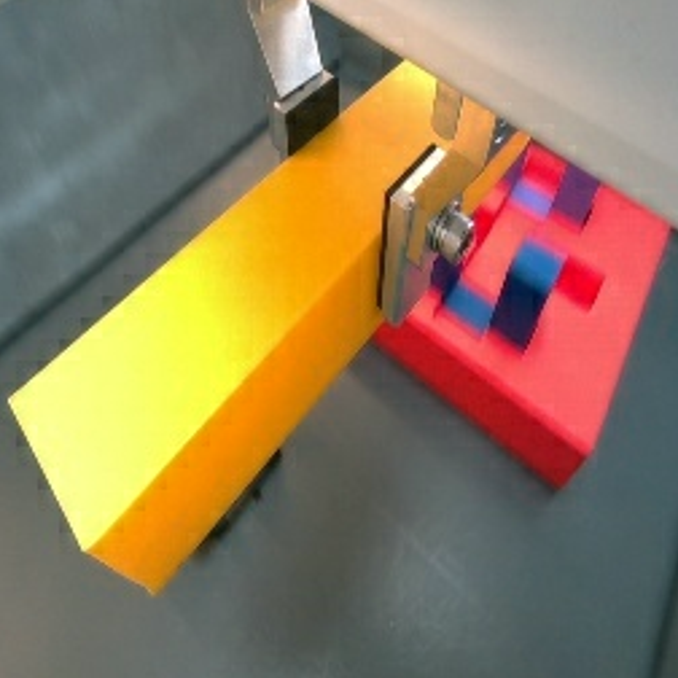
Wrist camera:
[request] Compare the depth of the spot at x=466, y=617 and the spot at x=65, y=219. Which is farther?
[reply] the spot at x=65, y=219
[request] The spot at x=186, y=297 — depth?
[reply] roughly 4.4 in
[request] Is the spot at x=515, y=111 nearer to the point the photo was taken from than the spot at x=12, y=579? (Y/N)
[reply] Y
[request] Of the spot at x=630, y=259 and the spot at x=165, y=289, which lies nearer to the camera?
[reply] the spot at x=165, y=289
